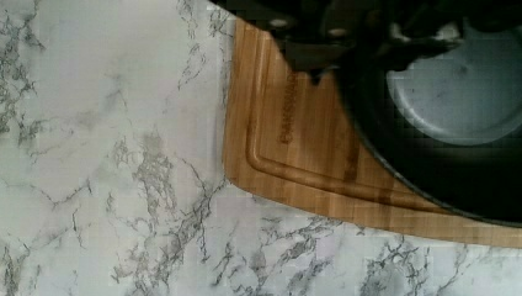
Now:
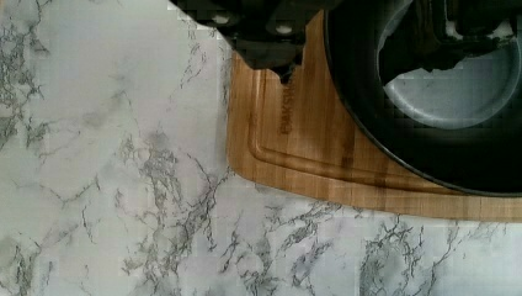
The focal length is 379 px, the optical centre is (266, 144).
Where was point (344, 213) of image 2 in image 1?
[345, 230]
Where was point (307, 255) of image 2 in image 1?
[304, 272]
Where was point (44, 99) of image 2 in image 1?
[38, 96]
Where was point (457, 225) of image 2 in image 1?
[466, 248]
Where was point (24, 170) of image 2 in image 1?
[14, 169]
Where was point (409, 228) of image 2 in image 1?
[414, 249]
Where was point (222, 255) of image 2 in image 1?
[215, 268]
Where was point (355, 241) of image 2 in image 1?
[355, 259]
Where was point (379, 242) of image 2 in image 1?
[382, 262]
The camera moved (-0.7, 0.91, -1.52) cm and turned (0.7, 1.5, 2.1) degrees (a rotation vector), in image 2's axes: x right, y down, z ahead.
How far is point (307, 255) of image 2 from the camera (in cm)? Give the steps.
Same point in image 1: (304, 272)
Lens distortion: small
Without the rotation = (304, 272) rotated by (-0.7, -1.5, -2.1) degrees = (299, 276)
Shift in y = 276 - 255 = 21 px
Pixels from centre = 276 - 144 = 132 px
Depth = (focal length * move down - pixels from centre * move ahead) / shift = (379 * 0.91 - 132 * (-1.52)) / 21 = (344.89 - (-200.64)) / 21 = 545.53 / 21 = 26.0 cm
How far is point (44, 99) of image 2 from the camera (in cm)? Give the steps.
Same point in image 1: (38, 96)
Lens distortion: small
Without the rotation = (38, 96) rotated by (-0.7, -1.5, -2.1) degrees = (23, 109)
Shift in x = 23 - 44 = -21 px
Pixels from centre = 23 - 266 = -243 px
Depth = (focal length * move right - pixels from centre * move ahead) / shift = (379 * (-0.7) - (-243) * (-1.52)) / (-21) = (-265.3 - 369.36) / (-21) = -634.66 / (-21) = 30.2 cm
